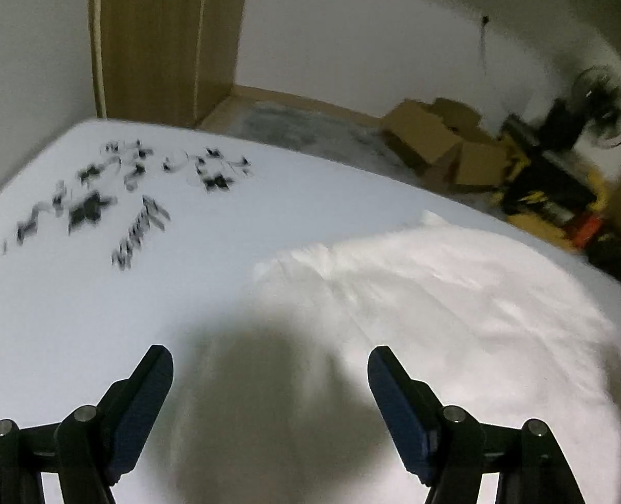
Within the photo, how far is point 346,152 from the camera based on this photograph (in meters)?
1.205

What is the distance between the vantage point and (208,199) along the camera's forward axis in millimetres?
326

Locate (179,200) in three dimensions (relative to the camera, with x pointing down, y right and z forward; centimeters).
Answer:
(-5.7, -13.9, 31.5)

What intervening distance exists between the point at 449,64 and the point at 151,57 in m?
1.344

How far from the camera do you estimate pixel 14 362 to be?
0.149 meters

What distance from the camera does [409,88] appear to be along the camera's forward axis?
138.7 cm

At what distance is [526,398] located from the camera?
0.769 feet

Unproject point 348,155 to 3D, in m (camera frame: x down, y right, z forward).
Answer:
(-0.378, 0.154, 1.196)

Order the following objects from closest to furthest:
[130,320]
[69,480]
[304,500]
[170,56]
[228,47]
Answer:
[69,480], [304,500], [130,320], [170,56], [228,47]

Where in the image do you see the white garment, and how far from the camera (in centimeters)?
[456,332], 25.7 centimeters

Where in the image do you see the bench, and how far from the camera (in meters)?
(45, 322), 0.184 meters

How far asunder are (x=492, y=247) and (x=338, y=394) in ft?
0.798

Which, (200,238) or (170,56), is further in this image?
(170,56)

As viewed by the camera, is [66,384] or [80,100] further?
[80,100]

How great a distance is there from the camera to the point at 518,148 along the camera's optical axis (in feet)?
4.035

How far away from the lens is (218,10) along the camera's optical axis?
2.915 feet

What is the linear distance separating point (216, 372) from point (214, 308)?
0.056 metres

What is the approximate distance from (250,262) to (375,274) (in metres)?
0.112

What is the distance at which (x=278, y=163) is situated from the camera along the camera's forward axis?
402 millimetres
